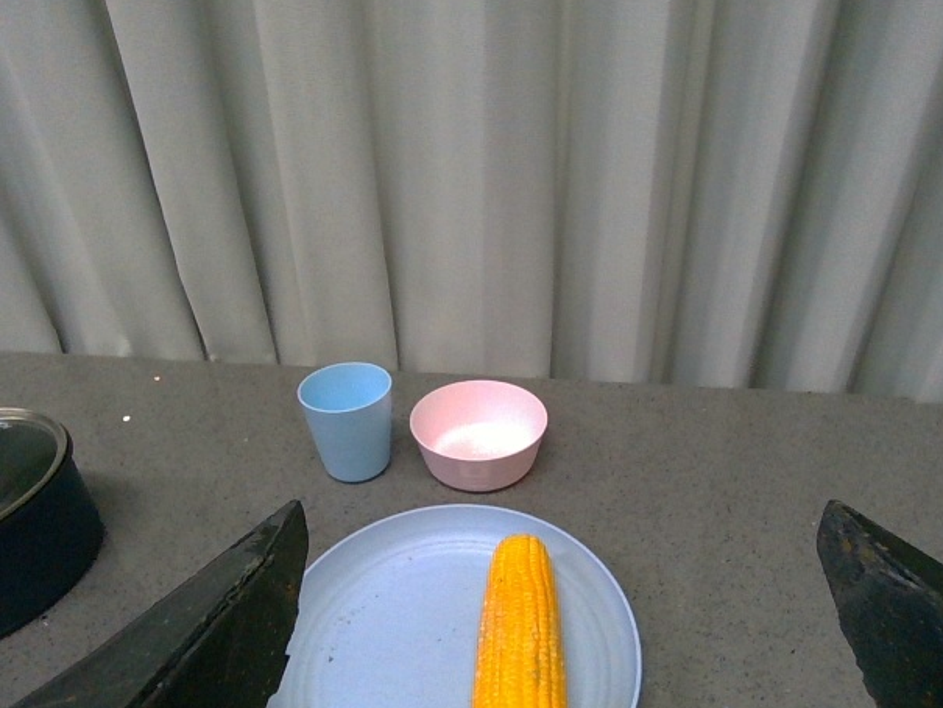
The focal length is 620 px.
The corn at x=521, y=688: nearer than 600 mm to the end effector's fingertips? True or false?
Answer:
true
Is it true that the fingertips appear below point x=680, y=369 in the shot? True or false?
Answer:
true
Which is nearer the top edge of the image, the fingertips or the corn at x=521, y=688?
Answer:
the fingertips
